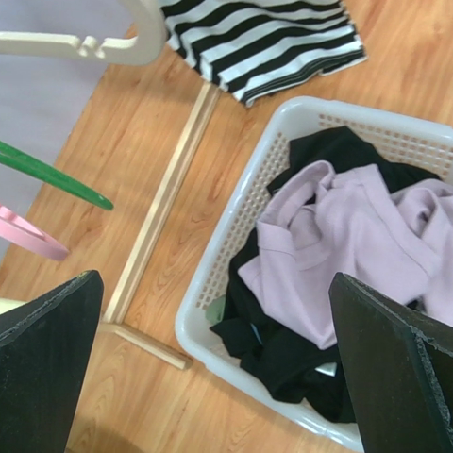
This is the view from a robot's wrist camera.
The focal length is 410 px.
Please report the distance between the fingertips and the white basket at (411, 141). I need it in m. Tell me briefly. Something like 0.408 m.
